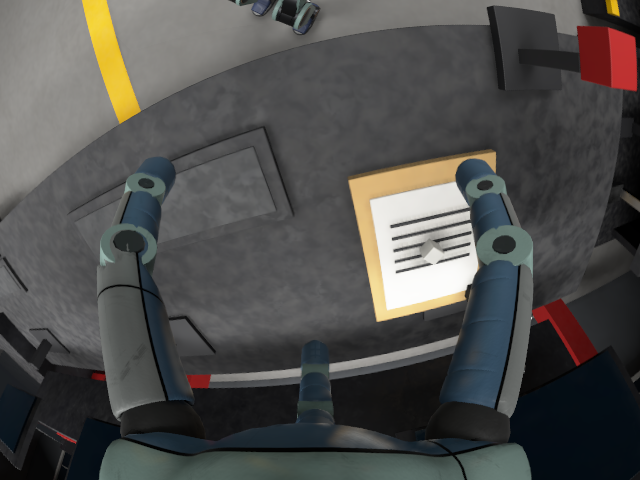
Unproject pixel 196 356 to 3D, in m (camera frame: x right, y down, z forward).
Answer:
(-0.423, 0.399, 0.835)

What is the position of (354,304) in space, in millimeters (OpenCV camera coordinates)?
(87, 163, 687)

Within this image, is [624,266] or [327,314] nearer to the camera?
[327,314]

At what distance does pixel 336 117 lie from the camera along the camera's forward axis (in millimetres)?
438

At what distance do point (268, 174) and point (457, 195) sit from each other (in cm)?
36.0

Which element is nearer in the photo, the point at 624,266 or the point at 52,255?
the point at 52,255

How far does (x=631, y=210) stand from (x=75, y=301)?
335.8 centimetres

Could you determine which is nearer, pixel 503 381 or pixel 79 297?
pixel 503 381

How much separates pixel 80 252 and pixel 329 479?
884 mm

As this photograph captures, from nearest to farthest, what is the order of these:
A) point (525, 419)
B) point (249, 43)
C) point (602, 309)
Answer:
1. point (525, 419)
2. point (249, 43)
3. point (602, 309)

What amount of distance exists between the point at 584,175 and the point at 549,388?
531 millimetres

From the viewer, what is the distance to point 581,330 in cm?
131.8

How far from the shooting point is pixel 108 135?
42.4cm

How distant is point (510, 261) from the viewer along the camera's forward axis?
62mm

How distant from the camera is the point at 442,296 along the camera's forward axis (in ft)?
2.129

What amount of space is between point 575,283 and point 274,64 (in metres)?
1.139

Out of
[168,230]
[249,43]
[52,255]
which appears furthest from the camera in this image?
[249,43]

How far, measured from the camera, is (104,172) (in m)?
0.468

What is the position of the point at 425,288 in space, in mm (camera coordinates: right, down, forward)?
(253, 116, 630)

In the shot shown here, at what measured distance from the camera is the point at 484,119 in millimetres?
430

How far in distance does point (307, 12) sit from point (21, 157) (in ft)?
7.066

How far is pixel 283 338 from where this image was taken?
2.507ft

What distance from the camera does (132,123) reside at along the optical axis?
1.373ft
